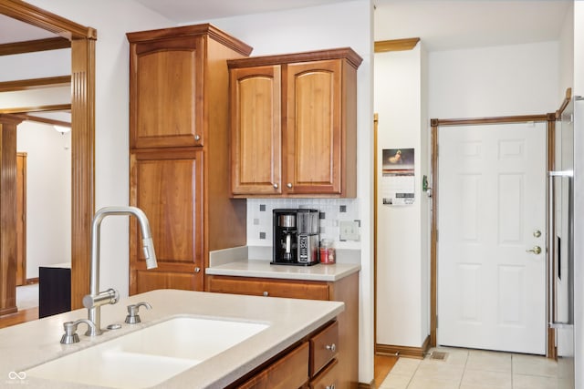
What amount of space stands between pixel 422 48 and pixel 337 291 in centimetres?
243

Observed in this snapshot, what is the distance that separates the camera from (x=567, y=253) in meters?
2.67

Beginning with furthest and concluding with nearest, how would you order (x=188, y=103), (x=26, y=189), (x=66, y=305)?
(x=26, y=189) > (x=66, y=305) > (x=188, y=103)

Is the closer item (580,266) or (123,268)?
(580,266)

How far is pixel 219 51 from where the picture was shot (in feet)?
12.2

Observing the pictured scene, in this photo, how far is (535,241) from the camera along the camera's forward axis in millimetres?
4848

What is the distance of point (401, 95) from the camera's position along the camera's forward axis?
15.6ft

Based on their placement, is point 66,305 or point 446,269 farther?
point 446,269

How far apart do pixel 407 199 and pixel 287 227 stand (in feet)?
4.47

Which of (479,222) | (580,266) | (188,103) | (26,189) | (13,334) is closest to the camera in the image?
(13,334)

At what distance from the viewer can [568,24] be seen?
4066 millimetres

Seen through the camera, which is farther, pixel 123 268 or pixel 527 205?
pixel 527 205

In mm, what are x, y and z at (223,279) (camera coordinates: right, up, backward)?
(-438, -540, -3584)

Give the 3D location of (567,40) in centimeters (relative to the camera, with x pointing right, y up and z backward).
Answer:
(203, 114, -415)

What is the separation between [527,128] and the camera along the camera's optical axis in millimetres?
4855

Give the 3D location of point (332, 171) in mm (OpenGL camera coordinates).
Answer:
(259, 146, -3594)

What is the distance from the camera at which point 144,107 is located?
374cm

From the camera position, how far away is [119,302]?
2.21m

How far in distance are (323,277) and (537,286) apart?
2448 mm

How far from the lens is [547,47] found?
15.7 feet

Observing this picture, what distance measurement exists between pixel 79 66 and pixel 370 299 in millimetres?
2397

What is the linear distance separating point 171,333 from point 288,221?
1.97 meters

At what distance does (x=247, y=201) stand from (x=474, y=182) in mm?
2126
